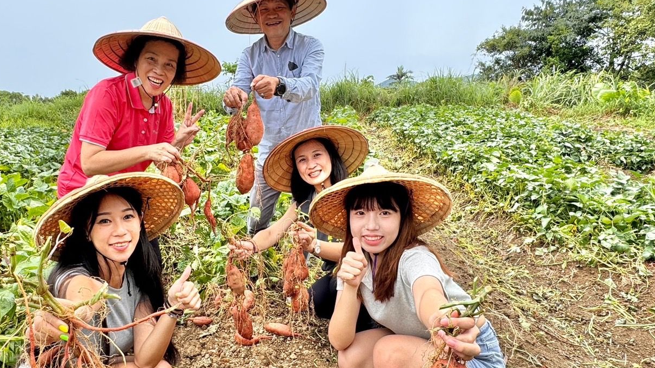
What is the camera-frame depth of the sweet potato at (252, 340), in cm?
210.0
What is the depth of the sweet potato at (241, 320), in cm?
191.3
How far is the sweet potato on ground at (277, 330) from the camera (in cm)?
228.9
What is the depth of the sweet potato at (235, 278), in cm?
181.6
